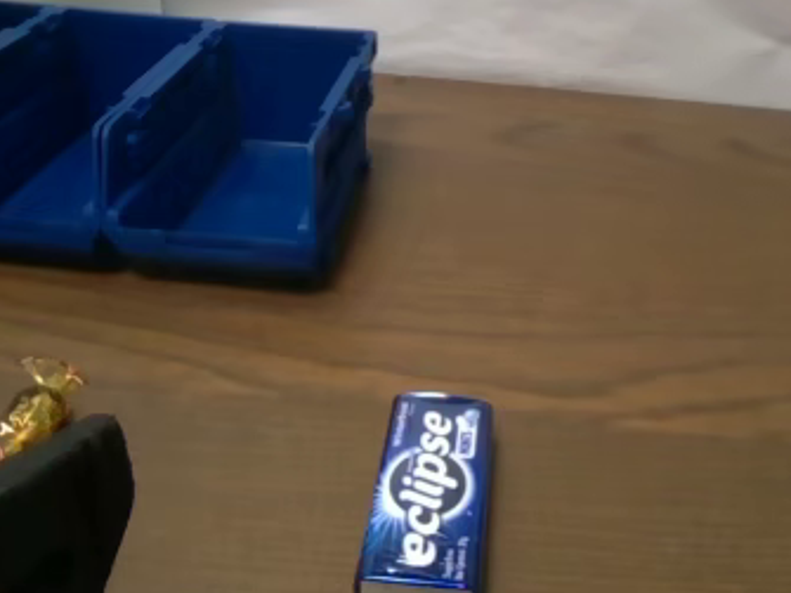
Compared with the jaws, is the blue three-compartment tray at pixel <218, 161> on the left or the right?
left
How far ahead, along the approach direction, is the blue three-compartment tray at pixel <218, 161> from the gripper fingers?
roughly 33.8 centimetres
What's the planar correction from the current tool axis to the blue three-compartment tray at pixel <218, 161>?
left 17.6 centimetres, then down 13.4 centimetres
